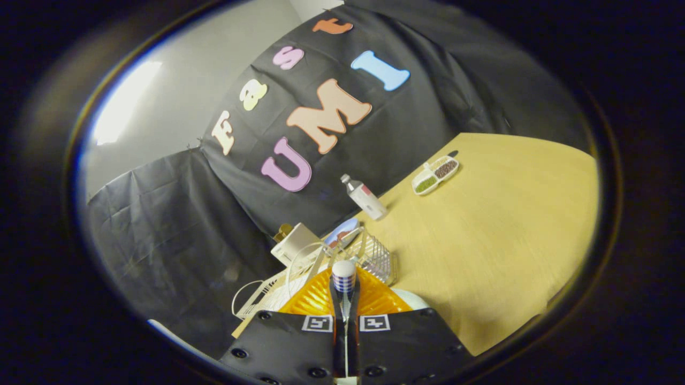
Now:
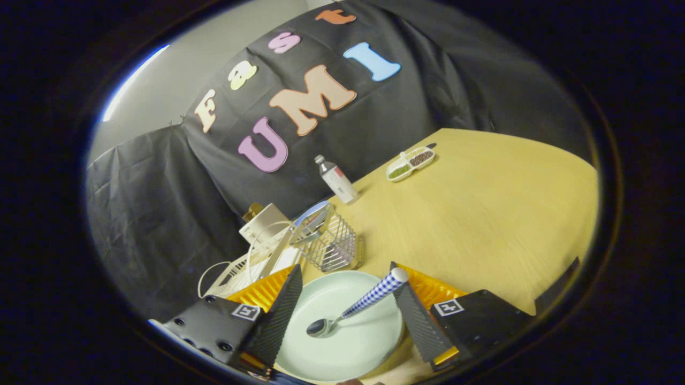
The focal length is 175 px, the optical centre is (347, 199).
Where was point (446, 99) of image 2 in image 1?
[460, 102]
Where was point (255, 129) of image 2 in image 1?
[275, 150]
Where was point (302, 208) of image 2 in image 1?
[330, 224]
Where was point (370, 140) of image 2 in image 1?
[392, 152]
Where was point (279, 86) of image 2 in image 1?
[293, 104]
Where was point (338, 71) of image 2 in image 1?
[349, 84]
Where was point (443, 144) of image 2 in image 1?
[464, 151]
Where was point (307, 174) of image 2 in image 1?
[332, 190]
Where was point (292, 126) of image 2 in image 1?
[313, 145]
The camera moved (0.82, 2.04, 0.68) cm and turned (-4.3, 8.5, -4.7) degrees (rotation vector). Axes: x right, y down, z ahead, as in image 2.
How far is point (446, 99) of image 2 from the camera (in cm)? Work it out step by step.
Same point in image 1: (460, 102)
Lens distortion: too large to triangulate
Depth by eye ≈ 55.1 cm
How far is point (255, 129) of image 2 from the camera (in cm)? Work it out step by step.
Same point in image 1: (275, 150)
Lens distortion: too large to triangulate
Depth by eye ≈ 81.9 cm
